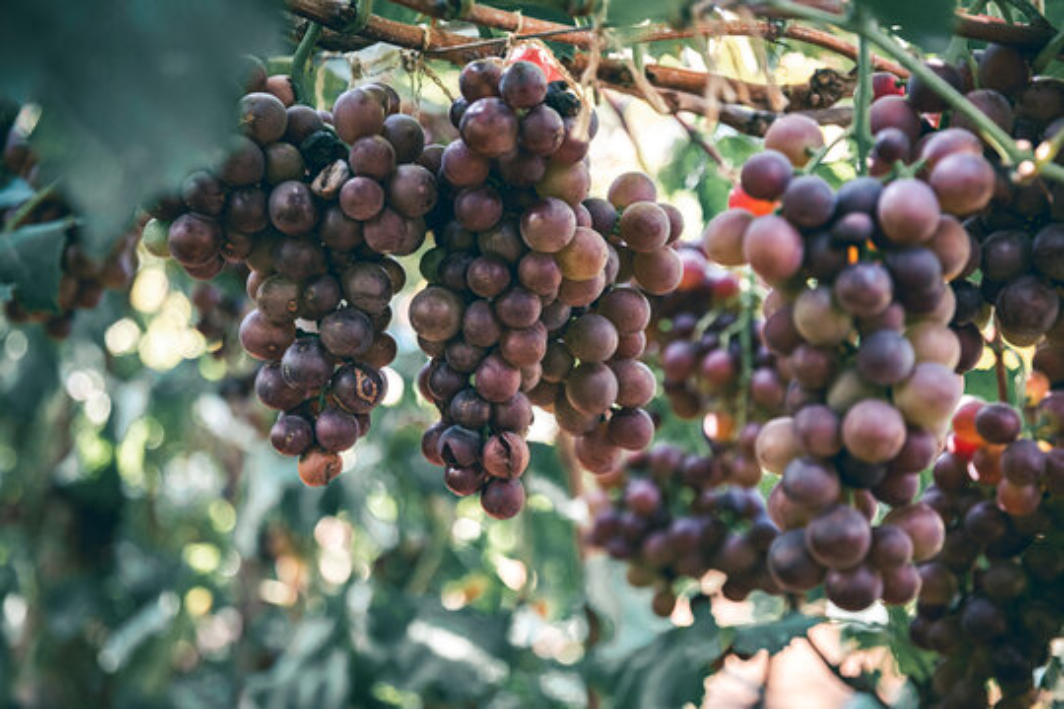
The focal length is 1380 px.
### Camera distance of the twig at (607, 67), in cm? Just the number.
57.1

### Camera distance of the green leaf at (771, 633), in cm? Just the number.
66.5

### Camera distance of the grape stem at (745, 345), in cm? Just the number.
66.4

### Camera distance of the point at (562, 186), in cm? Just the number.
47.9

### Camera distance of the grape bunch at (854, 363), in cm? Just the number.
45.2

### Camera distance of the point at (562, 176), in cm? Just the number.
47.8

